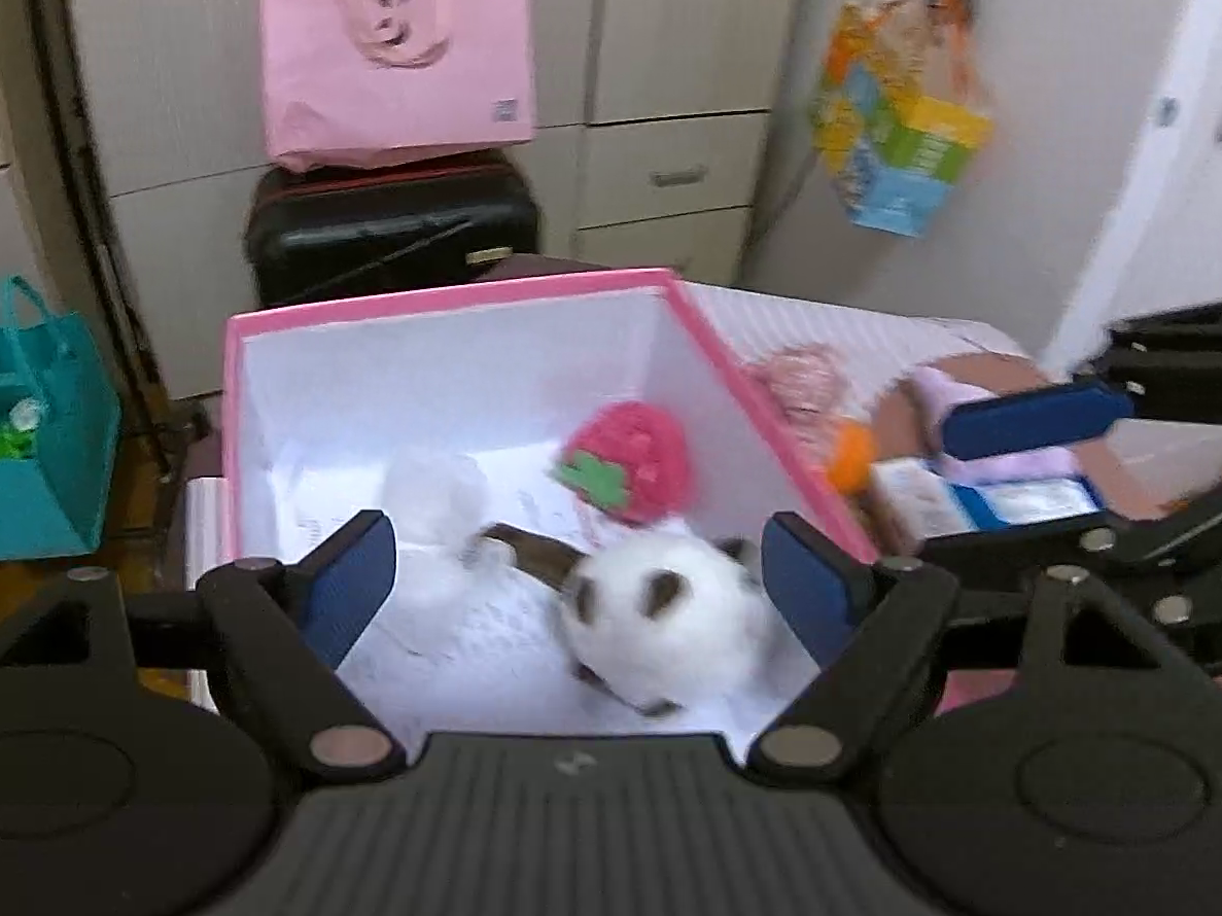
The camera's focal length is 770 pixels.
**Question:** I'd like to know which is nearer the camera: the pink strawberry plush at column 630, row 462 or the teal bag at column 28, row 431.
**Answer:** the pink strawberry plush

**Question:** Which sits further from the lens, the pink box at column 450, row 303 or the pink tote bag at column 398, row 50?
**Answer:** The pink tote bag is farther.

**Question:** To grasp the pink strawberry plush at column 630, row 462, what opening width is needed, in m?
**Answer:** About 0.064 metres, judging by the image.

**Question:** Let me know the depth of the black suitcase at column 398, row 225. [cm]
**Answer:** Somewhere near 85.1 centimetres.

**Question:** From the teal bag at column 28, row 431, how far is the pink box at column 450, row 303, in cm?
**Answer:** Just about 77.0 centimetres.

